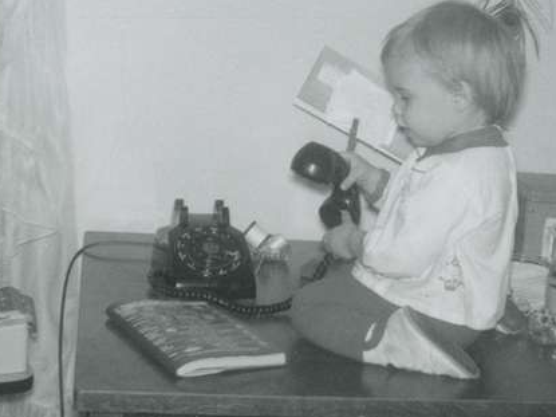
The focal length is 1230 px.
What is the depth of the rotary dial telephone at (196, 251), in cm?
200.2
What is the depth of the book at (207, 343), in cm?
177.1
